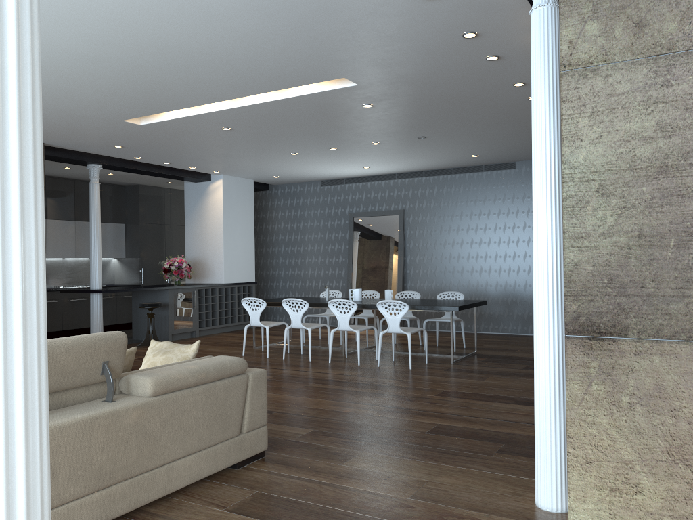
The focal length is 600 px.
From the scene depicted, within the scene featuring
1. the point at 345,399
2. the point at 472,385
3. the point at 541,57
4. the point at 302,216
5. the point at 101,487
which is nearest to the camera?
the point at 101,487

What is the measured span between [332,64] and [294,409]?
9.93ft

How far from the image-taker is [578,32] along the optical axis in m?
2.25

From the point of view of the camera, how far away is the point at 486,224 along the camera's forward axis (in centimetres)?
1066

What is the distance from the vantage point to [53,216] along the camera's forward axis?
1123 centimetres

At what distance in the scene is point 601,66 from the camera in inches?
87.0

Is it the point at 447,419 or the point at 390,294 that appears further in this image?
the point at 390,294

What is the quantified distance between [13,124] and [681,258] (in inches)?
83.5

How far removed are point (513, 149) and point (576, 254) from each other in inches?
291

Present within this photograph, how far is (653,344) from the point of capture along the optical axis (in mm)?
2131

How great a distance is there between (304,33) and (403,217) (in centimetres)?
716

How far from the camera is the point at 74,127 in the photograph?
7.33 m

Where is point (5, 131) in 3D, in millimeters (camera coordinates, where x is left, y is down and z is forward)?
(326, -123, 573)

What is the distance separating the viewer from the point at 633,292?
85.1 inches

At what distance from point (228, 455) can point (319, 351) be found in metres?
5.17

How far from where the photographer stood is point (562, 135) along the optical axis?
228cm

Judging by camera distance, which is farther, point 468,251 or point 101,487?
point 468,251

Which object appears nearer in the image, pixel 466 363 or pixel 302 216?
pixel 466 363

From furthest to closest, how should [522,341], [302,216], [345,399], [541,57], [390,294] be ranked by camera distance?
1. [302,216]
2. [522,341]
3. [390,294]
4. [345,399]
5. [541,57]

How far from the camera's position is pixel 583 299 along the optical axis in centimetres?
225

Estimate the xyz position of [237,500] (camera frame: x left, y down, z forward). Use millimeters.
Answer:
(596, 1317, 3295)

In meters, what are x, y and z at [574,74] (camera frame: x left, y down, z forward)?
(-0.86, -0.70, 2.26)

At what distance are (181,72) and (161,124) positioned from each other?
2123 mm
